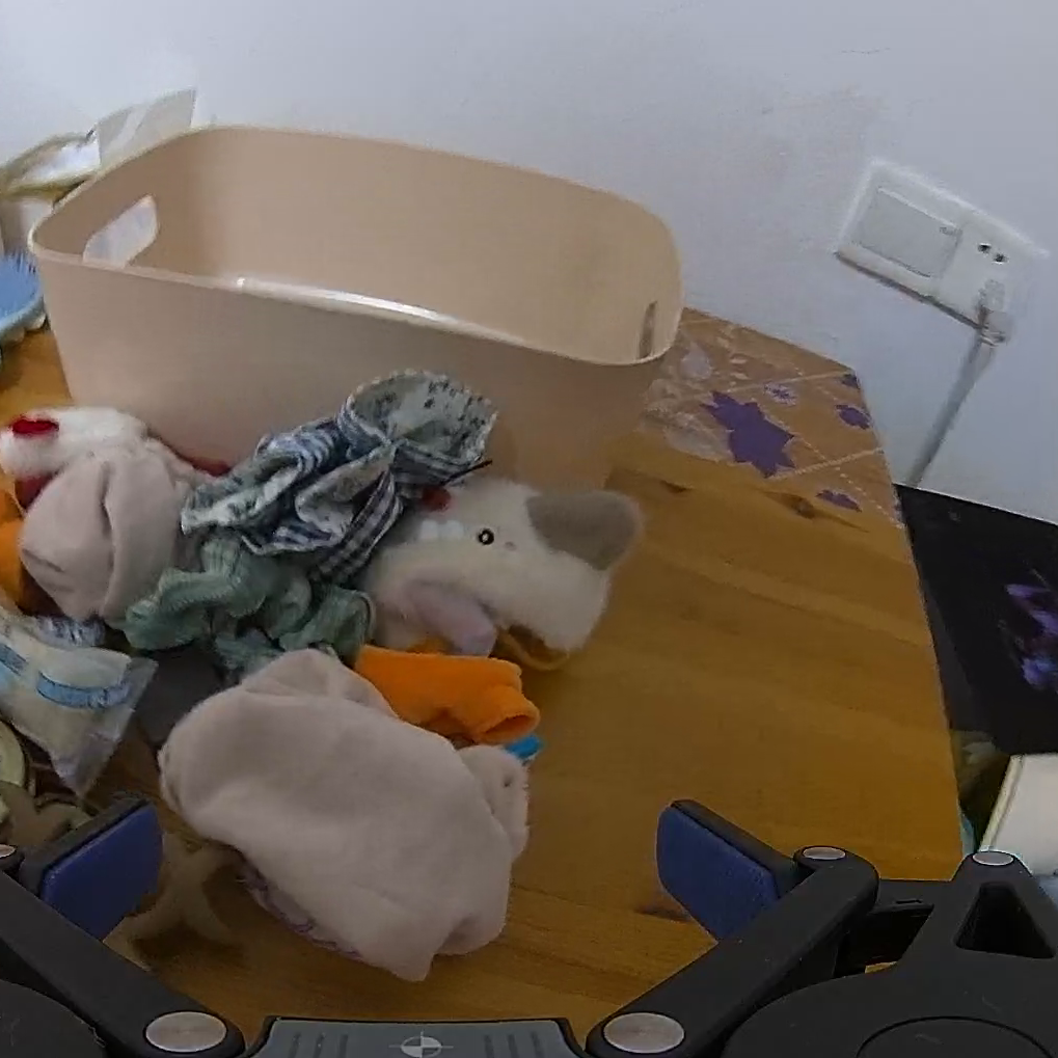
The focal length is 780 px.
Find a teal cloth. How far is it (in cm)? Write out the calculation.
Pixel: (243, 603)
Edges: (158, 584), (365, 639)
Apparent size = sqrt((365 - 158)**2 + (639 - 584)**2) = 214 px
Real size ~ 7.7 cm
Depth = focal length * real size / apparent size = 780 * 7.7 / 214 = 28.1 cm
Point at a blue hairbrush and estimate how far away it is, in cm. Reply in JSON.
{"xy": [0, 294], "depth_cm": 40.5}
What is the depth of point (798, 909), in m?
0.074
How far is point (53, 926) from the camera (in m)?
0.070
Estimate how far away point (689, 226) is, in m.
0.495
